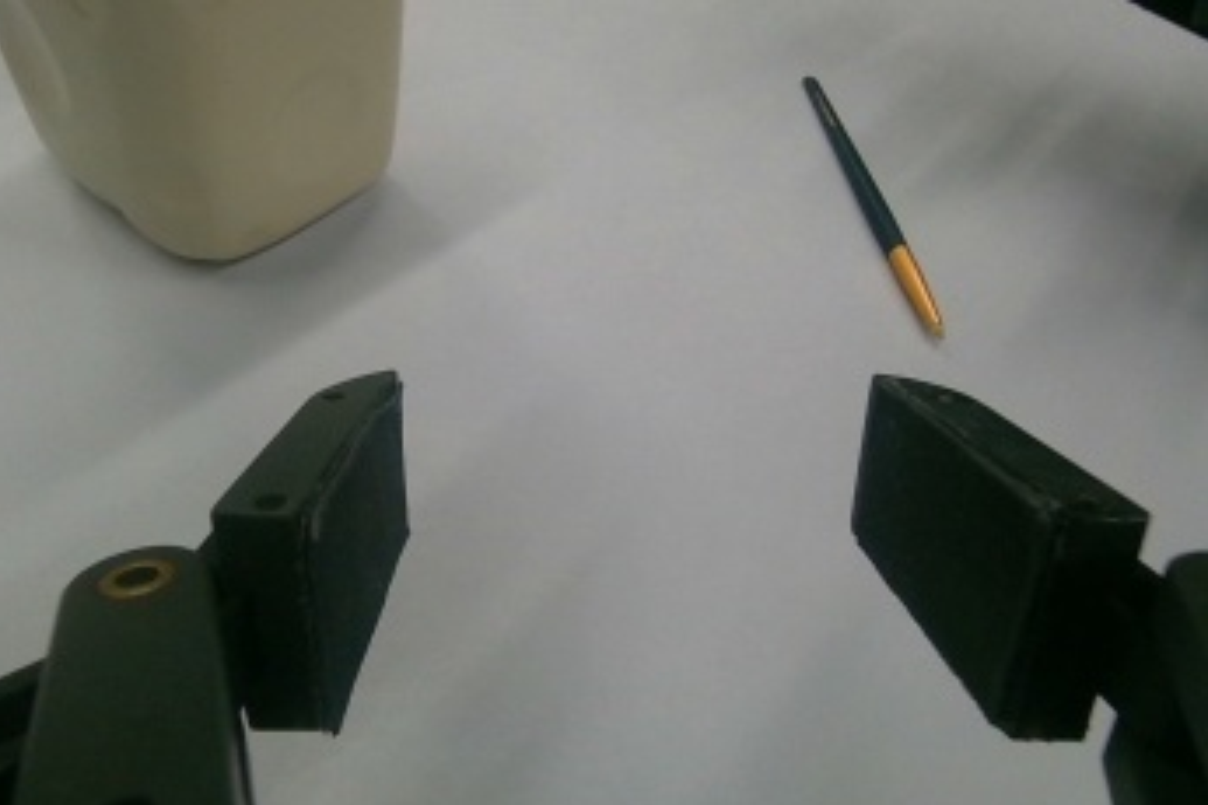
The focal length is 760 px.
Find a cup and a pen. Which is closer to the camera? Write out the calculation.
Cup: pixel (208, 113), depth ~ 17.1 cm
Pen: pixel (873, 201), depth ~ 29.3 cm
Comparison: 17.1 < 29.3
Closer: cup
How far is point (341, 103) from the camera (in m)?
0.201
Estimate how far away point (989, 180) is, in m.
0.330
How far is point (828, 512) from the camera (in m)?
0.213
